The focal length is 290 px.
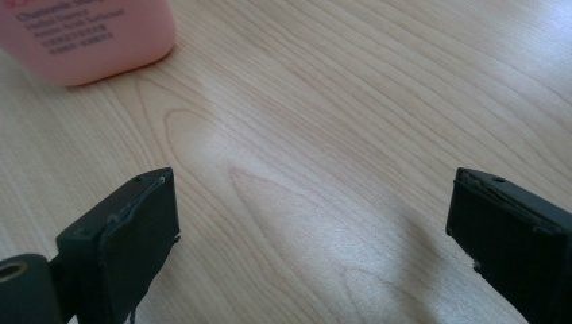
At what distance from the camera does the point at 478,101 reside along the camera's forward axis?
135 mm

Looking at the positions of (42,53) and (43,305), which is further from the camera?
(42,53)

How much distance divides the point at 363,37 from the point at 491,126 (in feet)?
0.247

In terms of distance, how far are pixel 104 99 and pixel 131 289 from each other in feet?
0.346

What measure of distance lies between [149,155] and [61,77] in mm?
54

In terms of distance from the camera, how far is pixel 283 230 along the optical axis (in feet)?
0.358

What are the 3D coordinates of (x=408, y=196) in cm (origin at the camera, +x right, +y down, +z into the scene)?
(4.8, 1.4, 11.5)

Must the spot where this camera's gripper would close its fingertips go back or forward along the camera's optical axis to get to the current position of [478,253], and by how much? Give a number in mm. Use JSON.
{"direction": "back", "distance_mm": 35}

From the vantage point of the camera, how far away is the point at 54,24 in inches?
4.35

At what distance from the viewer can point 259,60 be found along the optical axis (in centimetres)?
14.8

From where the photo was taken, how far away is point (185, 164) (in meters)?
0.122

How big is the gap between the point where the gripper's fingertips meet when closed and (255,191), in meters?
0.022

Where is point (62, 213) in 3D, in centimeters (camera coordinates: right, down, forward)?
(-8.6, 2.0, 11.3)

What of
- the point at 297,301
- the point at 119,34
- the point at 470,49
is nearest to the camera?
the point at 297,301

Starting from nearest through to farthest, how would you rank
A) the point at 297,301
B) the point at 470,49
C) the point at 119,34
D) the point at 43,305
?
the point at 43,305 → the point at 297,301 → the point at 119,34 → the point at 470,49

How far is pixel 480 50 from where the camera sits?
5.90 inches

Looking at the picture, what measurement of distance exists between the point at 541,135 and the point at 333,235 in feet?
0.338

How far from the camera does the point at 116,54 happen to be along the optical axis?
13.0 centimetres

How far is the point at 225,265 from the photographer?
0.340ft

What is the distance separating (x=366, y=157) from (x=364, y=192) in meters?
0.016

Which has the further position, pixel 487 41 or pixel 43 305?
pixel 487 41

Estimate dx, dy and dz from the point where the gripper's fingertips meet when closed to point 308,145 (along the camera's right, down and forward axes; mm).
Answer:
(1, -14, 13)

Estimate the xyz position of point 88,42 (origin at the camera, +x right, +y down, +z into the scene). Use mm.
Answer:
(-82, -49, 121)

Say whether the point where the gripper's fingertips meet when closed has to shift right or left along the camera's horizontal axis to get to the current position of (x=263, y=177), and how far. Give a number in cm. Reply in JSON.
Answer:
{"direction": "left", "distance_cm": 1.8}

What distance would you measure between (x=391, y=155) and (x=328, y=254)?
0.049 m

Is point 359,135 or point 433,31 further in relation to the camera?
point 433,31

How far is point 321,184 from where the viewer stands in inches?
4.61
